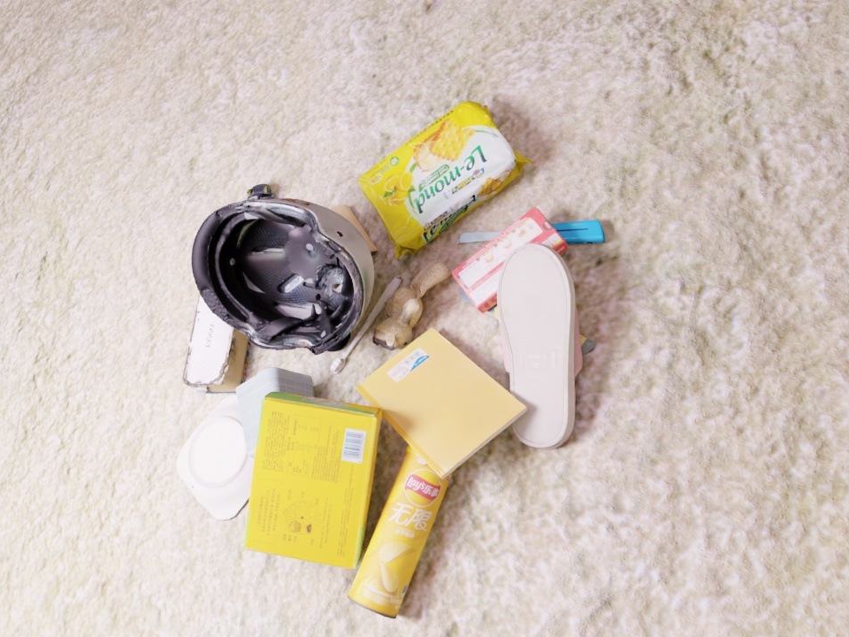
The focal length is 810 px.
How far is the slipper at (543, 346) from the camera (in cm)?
107.6
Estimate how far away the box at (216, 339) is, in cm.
132.5
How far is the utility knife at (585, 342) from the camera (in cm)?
112.8
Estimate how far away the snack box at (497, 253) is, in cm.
114.7
